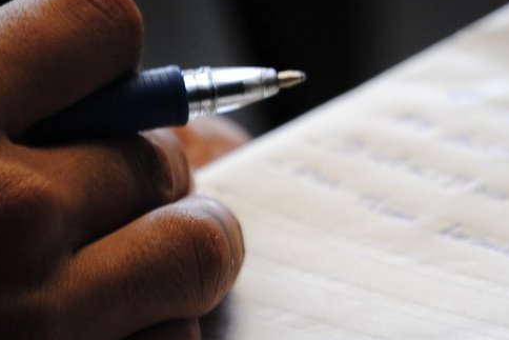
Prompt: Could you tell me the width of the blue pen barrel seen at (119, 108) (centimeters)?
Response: The real width of the blue pen barrel seen at (119, 108) is roughly 1.0 cm.

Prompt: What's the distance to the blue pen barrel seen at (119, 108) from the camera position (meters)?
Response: From the viewpoint of this photo, the blue pen barrel seen at (119, 108) is 0.338 m away.

